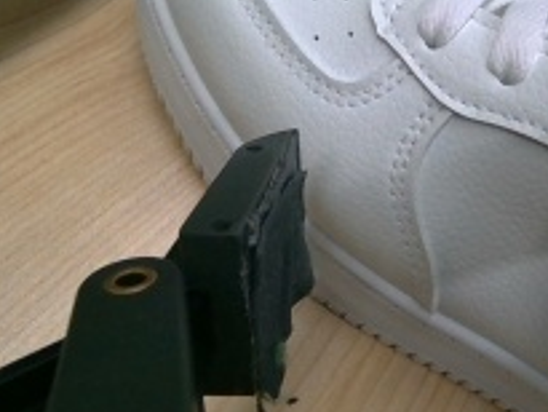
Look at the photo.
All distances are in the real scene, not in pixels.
What distance is there between point (437, 135) and point (343, 258)? Reply in plain English.
Best guess: 3.7 centimetres.
Determine the distance from point (356, 407) to point (495, 84). Reply in plain English.
The distance is about 8.9 centimetres.
Point (437, 135) vs point (343, 258): is the first one farther from the camera?
no
Which has the larger distance to the camera, point (356, 407) or point (495, 84)? Reply in plain English.
Point (356, 407), I'd say.
